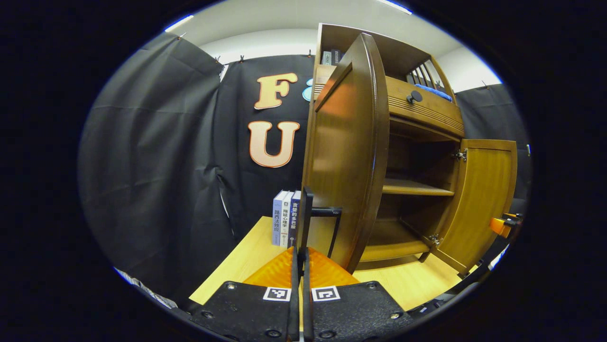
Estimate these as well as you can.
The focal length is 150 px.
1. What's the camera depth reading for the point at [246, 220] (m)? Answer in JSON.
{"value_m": 1.039}
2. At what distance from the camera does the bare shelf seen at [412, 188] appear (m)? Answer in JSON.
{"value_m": 0.396}
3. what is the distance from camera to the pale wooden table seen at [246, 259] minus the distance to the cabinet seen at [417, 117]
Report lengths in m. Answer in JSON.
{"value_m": 0.172}
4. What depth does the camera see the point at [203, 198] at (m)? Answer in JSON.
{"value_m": 0.759}
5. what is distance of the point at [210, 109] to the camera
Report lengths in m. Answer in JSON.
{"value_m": 0.755}
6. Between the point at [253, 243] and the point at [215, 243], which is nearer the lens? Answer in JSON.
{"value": "point at [253, 243]"}
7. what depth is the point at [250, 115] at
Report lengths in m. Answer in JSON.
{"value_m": 0.879}
